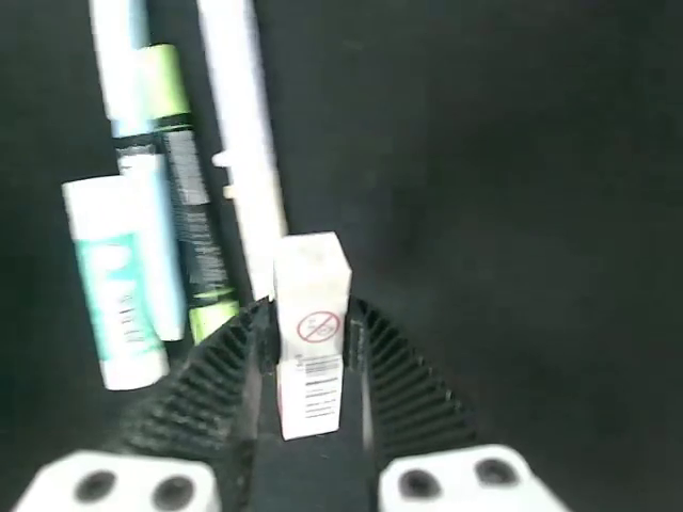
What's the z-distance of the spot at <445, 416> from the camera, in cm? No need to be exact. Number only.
9

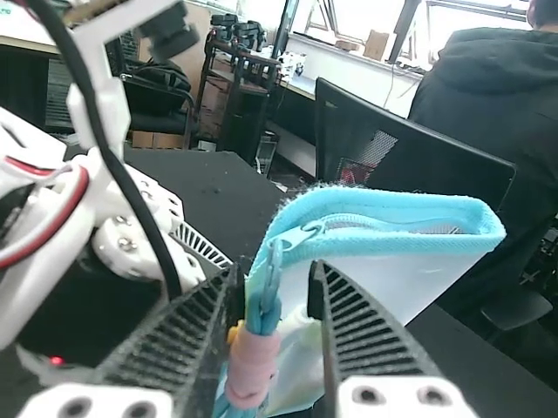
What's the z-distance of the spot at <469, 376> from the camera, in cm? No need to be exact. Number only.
38

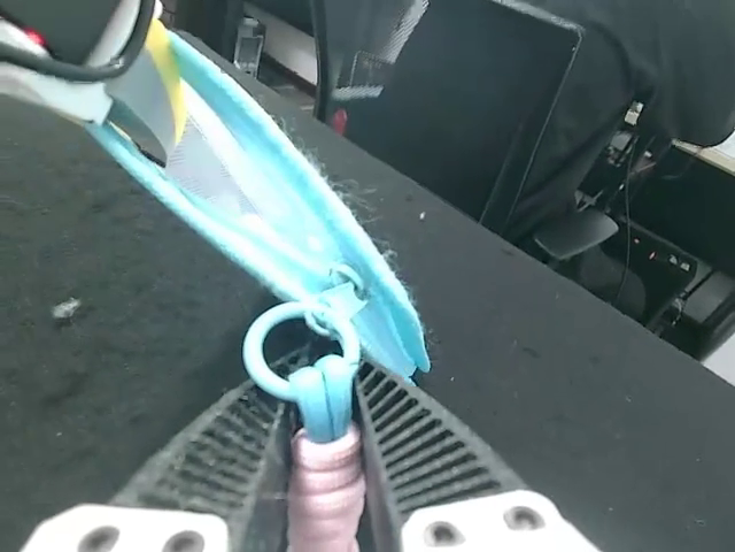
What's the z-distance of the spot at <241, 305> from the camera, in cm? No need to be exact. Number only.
31

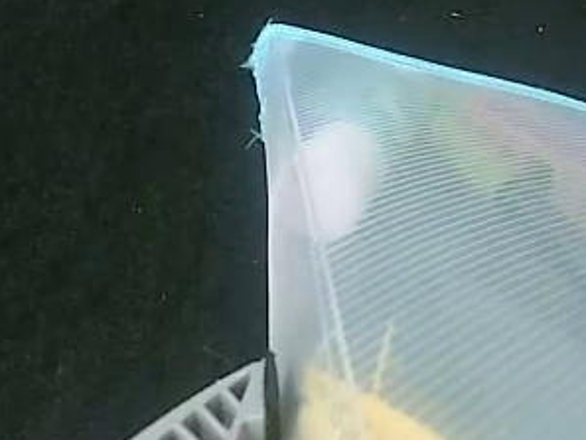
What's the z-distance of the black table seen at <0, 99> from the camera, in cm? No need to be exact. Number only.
27

